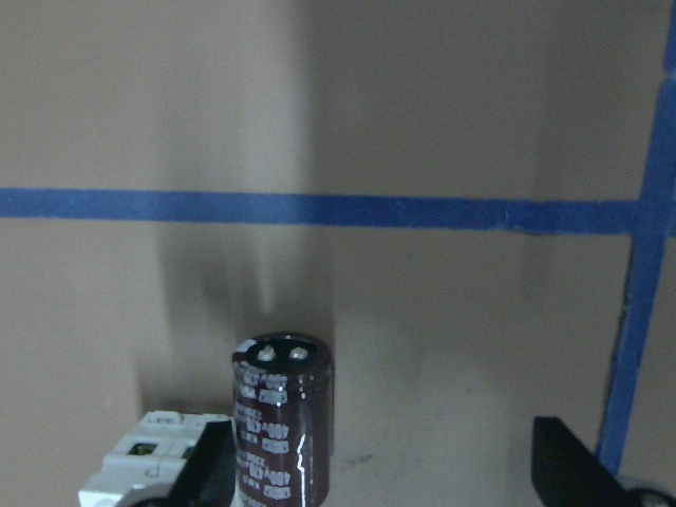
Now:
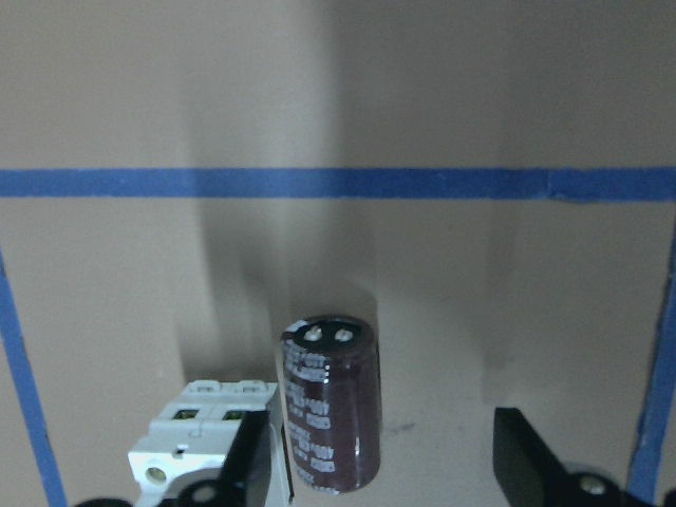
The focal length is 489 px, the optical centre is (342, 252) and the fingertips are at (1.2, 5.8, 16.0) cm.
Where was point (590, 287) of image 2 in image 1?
[549, 316]
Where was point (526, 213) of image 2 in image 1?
[484, 244]
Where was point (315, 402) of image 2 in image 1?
[273, 426]
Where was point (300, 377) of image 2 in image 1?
[258, 400]
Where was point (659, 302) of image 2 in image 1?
[614, 334]
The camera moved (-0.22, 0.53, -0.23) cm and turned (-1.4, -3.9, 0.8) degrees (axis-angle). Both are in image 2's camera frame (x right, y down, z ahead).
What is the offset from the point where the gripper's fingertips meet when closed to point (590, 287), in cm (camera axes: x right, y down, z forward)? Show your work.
Same point in image 1: (549, 316)
Lens distortion: small
Without the rotation = (549, 316) rotated by (1.4, 3.9, -0.8) degrees = (590, 303)
Shift in y = 303 − 287 = 16 px
Pixels from centre = 303 − 252 = 51 px
Depth = (focal length × move down − pixels from centre × move ahead) ÷ shift = (489 × 0.53 − 51 × (-0.23)) ÷ 16 = (259.17 − (-11.73)) ÷ 16 = 270.9 ÷ 16 = 16.9 cm
Right of the camera = (x − centre x) × depth ÷ focal length = (590 − 342) × 16.9 ÷ 489 = 8.6 cm
Down from the camera = (y − centre y) × depth ÷ focal length = (287 − 252) × 16.9 ÷ 489 = 1.2 cm
Offset = (right, down, depth) − fingertips = (8.6, 1.2, 16.9) − (1.2, 5.8, 16.0) = (7.4, -4.6, 0.9) cm
Between the fingers? no
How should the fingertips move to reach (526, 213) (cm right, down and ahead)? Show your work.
Same point in image 1: (484, 244)
Lens distortion: small
Without the rotation = (484, 244) rotated by (1.4, 3.9, -0.8) degrees = (521, 229)
Shift in y = 229 − 213 = 16 px
Pixels from centre = 229 − 252 = -23 px
Depth = (focal length × move down − pixels from centre × move ahead) ÷ shift = (489 × 0.53 − (-23) × (-0.23)) ÷ 16 = (259.17 − 5.29) ÷ 16 = 253.88 ÷ 16 = 15.9 cm
Right of the camera = (x − centre x) × depth ÷ focal length = (526 − 342) × 15.9 ÷ 489 = 6.0 cm
Down from the camera = (y − centre y) × depth ÷ focal length = (213 − 252) × 15.9 ÷ 489 = -1.3 cm
Offset = (right, down, depth) − fingertips = (6.0, -1.3, 15.9) − (1.2, 5.8, 16.0) = (4.8, -7.1, -0.1) cm
Between the fingers? no
